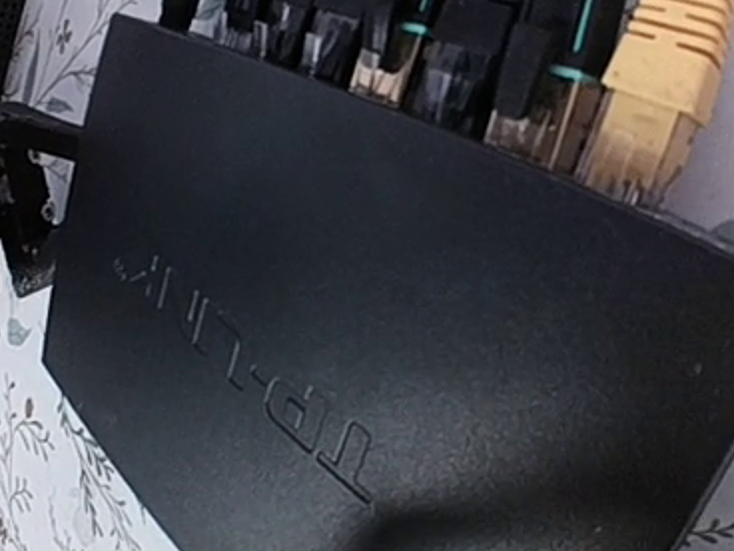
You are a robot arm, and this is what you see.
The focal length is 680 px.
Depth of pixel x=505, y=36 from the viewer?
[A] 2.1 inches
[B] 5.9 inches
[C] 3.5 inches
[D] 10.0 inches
[C]
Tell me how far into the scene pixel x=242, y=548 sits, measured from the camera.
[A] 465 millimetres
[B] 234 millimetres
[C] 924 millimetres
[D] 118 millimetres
[D]
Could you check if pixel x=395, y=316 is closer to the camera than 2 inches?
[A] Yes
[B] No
[B]
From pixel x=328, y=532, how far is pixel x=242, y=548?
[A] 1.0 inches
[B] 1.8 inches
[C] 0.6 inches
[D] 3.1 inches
[A]
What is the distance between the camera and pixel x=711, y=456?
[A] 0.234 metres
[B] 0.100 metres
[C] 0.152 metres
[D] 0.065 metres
[D]
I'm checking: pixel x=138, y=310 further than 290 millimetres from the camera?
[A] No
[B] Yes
[A]
